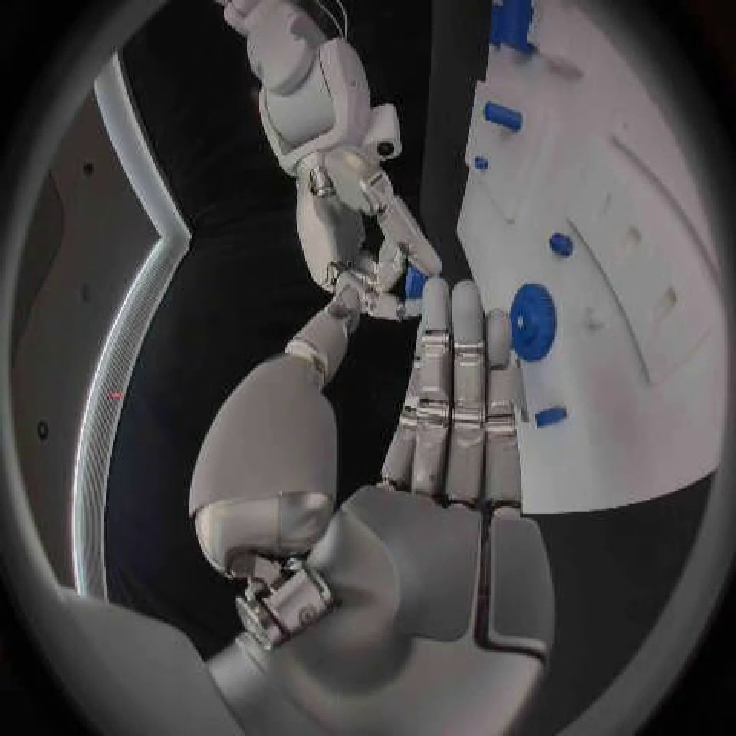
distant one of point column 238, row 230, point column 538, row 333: point column 238, row 230
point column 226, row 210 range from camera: 120.0 centimetres
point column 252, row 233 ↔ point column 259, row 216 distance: 17.8 centimetres
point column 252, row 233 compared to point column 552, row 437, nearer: point column 552, row 437
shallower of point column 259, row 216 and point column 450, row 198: point column 450, row 198
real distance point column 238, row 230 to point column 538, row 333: 168.1 centimetres
